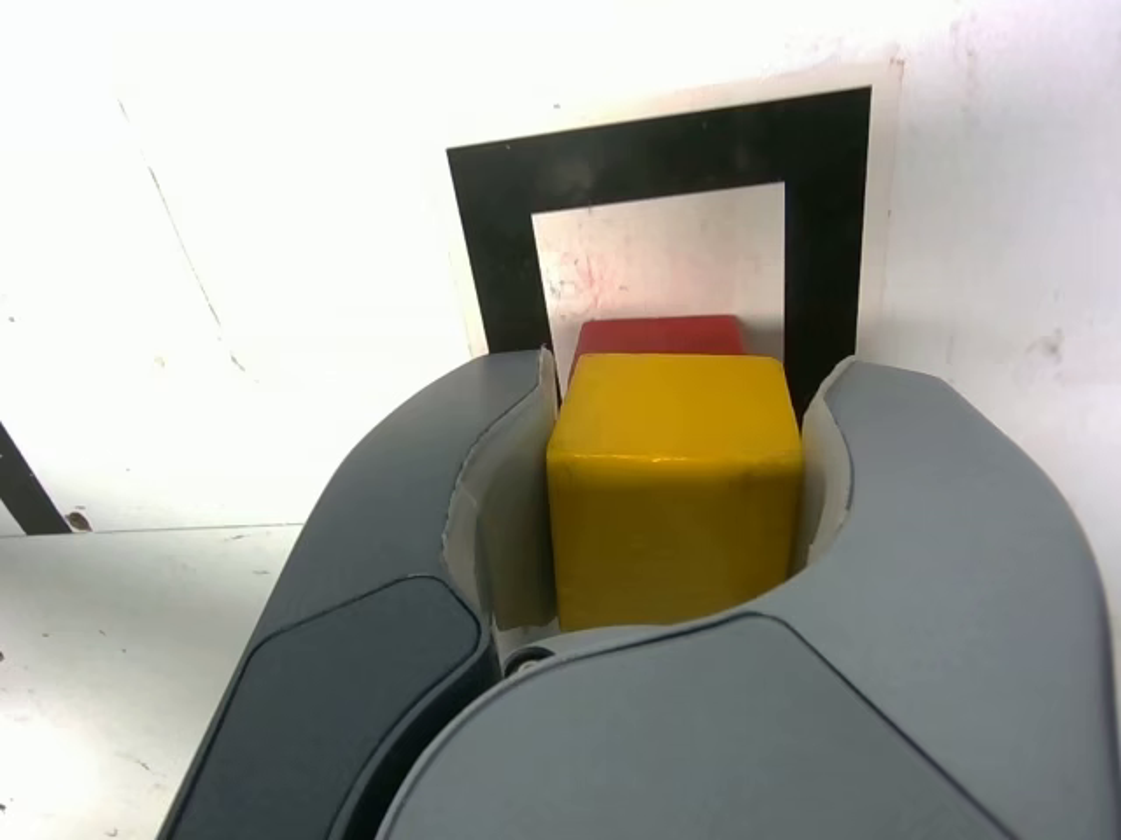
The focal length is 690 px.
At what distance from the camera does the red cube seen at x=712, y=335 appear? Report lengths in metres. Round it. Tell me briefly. The depth of the red cube seen at x=712, y=335 is 0.17m.
